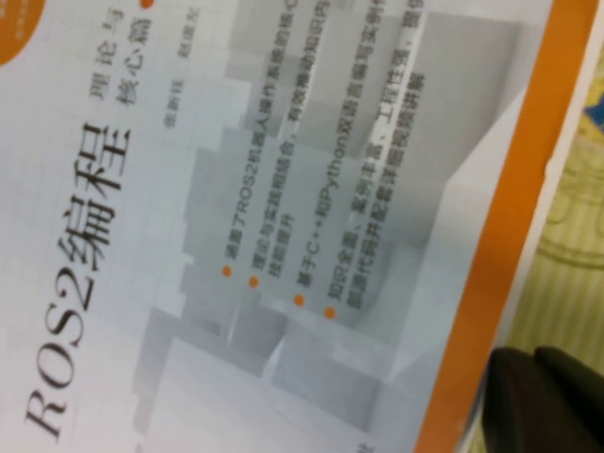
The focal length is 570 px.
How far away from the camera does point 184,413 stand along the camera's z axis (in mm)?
138

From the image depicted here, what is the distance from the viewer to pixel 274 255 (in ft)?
0.42

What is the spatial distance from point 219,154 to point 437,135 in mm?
50

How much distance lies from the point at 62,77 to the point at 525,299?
0.426ft

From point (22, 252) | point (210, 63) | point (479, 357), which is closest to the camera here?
point (479, 357)

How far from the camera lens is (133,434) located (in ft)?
0.47

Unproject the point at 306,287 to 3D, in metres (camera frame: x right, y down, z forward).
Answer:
(0.001, 0.011, 0.125)

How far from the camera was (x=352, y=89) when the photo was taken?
0.12 m

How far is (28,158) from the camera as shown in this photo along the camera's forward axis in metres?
0.16

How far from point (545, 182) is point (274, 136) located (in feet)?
0.19

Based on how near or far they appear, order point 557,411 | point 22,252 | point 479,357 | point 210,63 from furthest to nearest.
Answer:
1. point 22,252
2. point 210,63
3. point 479,357
4. point 557,411

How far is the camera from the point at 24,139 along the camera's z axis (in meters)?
0.16

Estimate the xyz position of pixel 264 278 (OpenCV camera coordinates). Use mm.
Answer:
(-8, 9, 129)

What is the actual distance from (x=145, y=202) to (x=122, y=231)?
10 mm

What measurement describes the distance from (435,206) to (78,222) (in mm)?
92

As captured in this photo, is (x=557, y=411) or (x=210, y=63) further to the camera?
(x=210, y=63)

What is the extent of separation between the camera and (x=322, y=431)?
12.4 centimetres

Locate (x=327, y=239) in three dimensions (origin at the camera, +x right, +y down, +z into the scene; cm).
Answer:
(0.6, 0.0, 12.3)

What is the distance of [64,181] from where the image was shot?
153mm

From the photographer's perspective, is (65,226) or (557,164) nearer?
(557,164)

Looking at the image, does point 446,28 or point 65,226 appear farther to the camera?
point 65,226

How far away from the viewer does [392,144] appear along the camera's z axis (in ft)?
0.38
